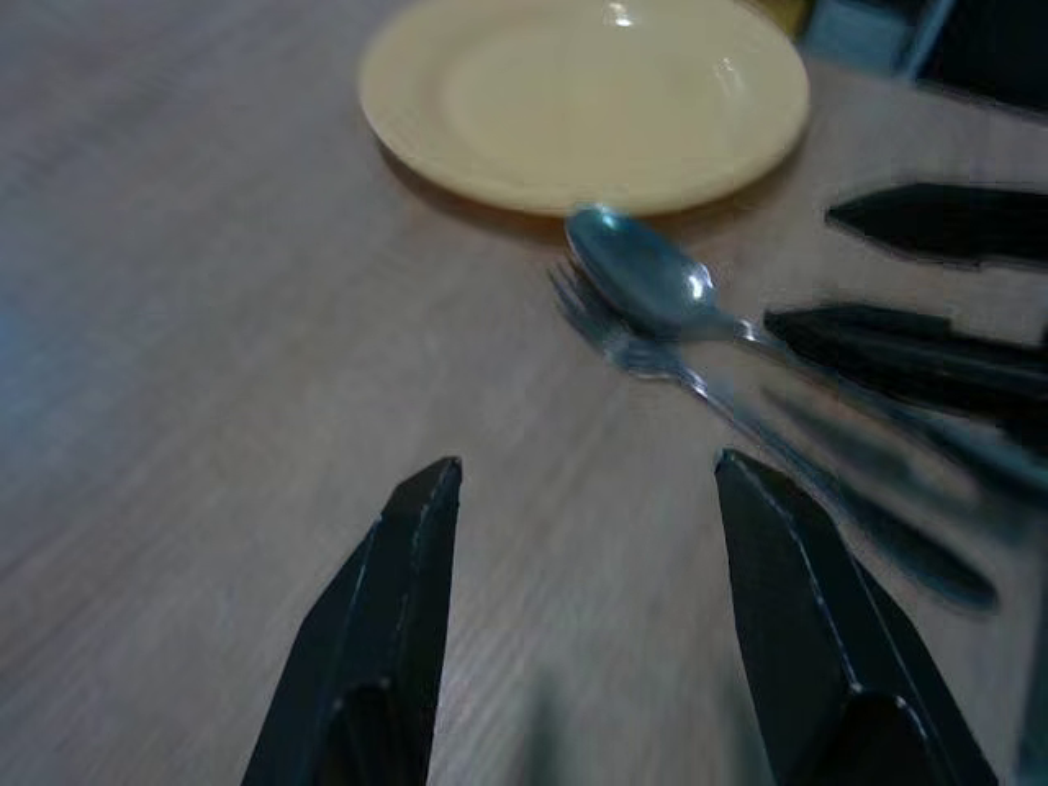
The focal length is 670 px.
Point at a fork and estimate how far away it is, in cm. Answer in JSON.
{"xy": [649, 359], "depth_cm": 22.5}
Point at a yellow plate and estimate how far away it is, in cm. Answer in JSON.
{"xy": [529, 105], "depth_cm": 31.1}
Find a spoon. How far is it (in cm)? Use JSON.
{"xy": [664, 290], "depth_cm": 23.3}
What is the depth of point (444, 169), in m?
0.266
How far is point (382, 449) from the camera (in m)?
0.207
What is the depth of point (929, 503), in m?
0.196
